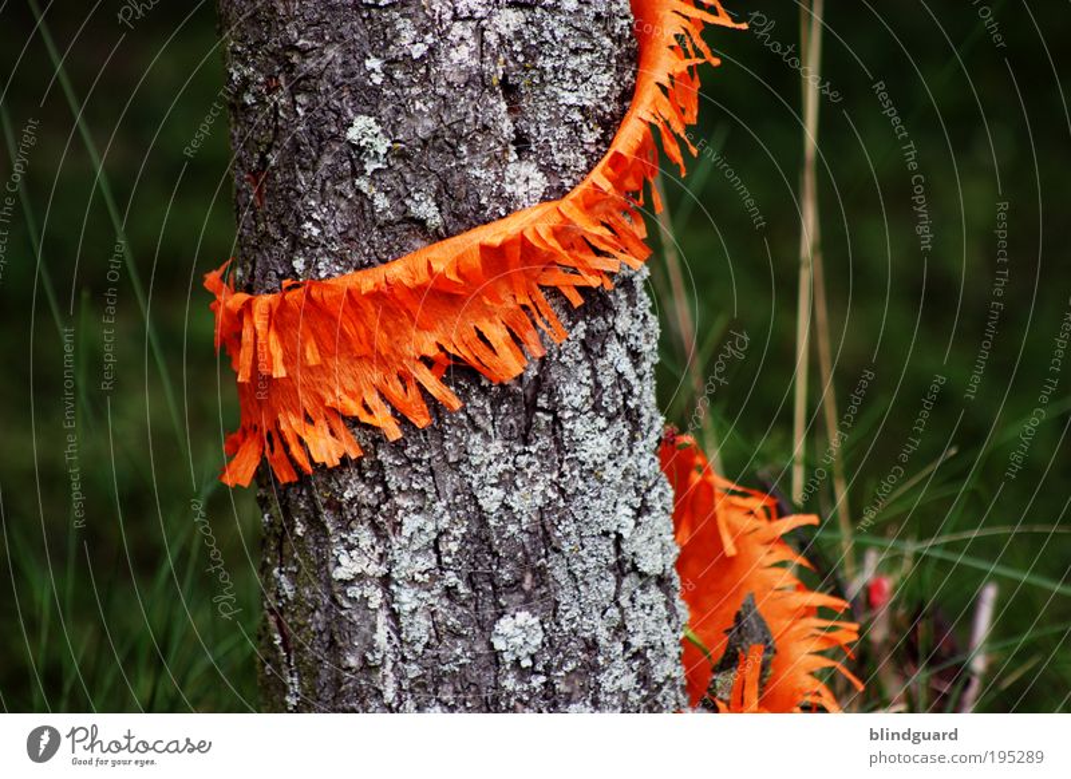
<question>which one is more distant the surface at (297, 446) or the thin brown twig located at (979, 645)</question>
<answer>The thin brown twig located at (979, 645)</answer>
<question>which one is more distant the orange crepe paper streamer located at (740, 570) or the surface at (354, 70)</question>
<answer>The orange crepe paper streamer located at (740, 570)</answer>
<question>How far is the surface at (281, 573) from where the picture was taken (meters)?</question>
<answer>0.610 meters</answer>
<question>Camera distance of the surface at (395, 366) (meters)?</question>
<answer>0.573 meters</answer>
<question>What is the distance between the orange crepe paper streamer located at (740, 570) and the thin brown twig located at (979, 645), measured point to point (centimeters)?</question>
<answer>12.1 centimeters</answer>
